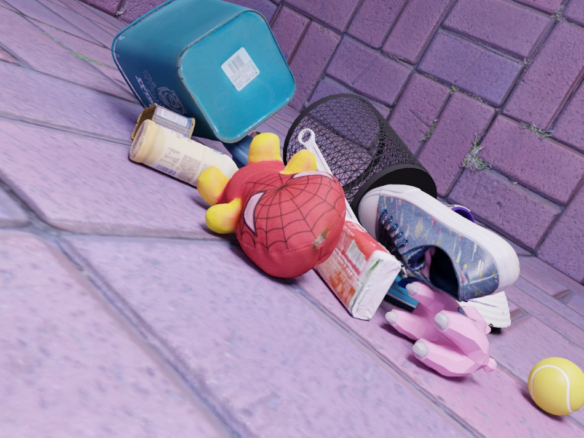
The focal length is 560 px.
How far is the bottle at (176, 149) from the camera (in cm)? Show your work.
Edges: (136, 134), (231, 177)
Real span across the view ≈ 13.9 cm
Span in the image = √((231 − 136)² + (177 − 134)²) = 104 px
Depth = focal length × real span ÷ span in the image = 560 × 13.9 ÷ 104 = 74.8 cm
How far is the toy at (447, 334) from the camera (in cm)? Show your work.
Edges: (389, 311), (492, 371)
Real span across the view ≈ 13.6 cm
Span in the image = √((492 − 389)² + (371 − 311)²) = 119 px
Depth = focal length × real span ÷ span in the image = 560 × 13.6 ÷ 119 = 64.0 cm
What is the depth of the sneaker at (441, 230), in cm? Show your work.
Edges: (362, 196), (512, 285)
Real span across the view ≈ 20.0 cm
Span in the image = √((512 − 362)² + (285 − 196)²) = 174 px
Depth = focal length × real span ÷ span in the image = 560 × 20.0 ÷ 174 = 64.4 cm
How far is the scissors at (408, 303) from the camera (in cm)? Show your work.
Edges: (393, 281), (497, 305)
Real span across the view ≈ 13.1 cm
Span in the image = √((497 − 393)² + (305 − 281)²) = 107 px
Depth = focal length × real span ÷ span in the image = 560 × 13.1 ÷ 107 = 68.6 cm
